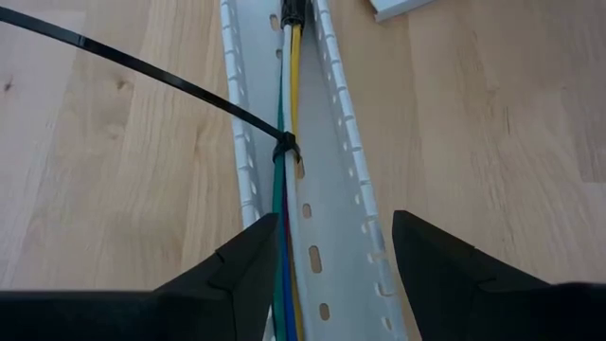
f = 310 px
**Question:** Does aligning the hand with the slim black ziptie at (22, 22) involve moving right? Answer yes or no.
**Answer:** no

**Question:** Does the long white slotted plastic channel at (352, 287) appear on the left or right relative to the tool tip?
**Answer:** Looks like right.

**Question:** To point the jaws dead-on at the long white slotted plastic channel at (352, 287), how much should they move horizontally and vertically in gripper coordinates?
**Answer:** Shift 1.2 cm right and 4.5 cm down.

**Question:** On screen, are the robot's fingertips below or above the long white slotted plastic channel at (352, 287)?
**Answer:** The robot's fingertips appear above the long white slotted plastic channel at (352, 287) in the 2D image.

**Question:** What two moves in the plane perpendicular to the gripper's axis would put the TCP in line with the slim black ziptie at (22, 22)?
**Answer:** Move 9.7 cm left and 6.7 cm up.

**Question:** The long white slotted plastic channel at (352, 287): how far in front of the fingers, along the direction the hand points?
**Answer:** It's 2.1 cm.

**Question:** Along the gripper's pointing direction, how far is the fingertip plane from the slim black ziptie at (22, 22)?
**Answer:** Around 0.7 cm to go.

